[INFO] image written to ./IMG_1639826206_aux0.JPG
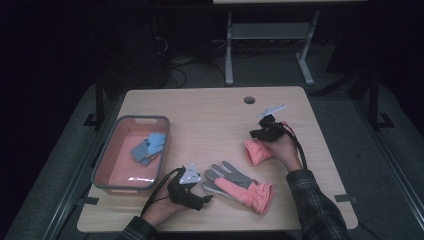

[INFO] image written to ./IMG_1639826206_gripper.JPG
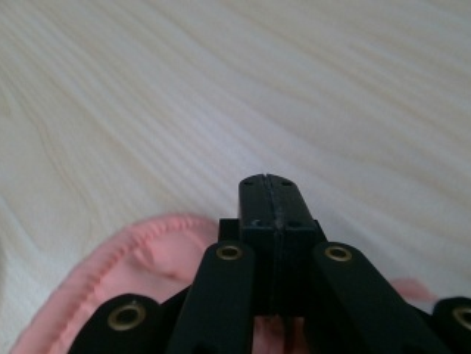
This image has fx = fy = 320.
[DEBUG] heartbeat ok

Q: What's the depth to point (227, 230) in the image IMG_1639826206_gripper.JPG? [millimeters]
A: 92 millimetres
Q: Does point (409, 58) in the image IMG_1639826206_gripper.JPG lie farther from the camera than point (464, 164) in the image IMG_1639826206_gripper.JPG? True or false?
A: true
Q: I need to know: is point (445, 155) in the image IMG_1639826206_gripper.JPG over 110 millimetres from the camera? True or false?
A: true
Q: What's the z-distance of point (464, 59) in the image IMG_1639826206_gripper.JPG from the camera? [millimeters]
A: 171 millimetres
